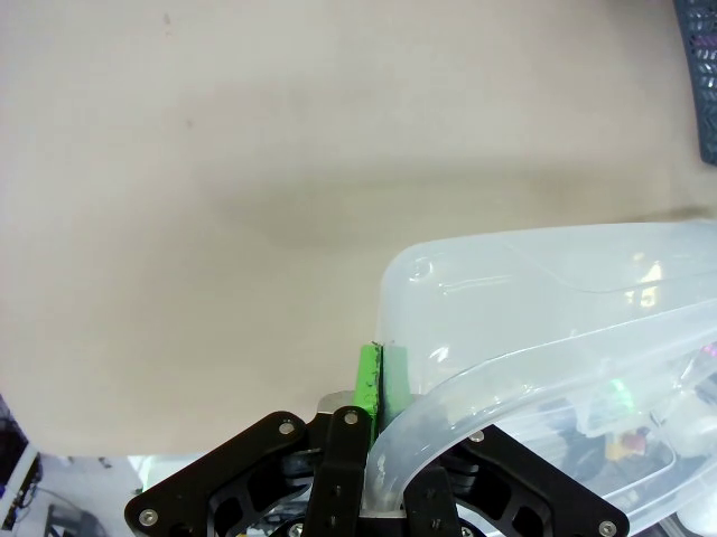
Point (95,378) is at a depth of 35.5 cm.
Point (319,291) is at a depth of 35.8 cm.
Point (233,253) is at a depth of 33.2 cm.
